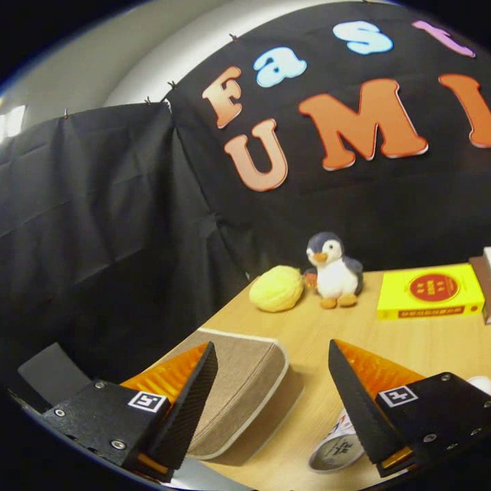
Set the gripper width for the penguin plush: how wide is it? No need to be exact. It measures about 0.12 m.
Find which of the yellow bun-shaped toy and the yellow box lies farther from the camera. The yellow bun-shaped toy, I'd say.
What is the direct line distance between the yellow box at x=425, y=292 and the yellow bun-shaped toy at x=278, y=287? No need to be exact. About 0.40 m apart.
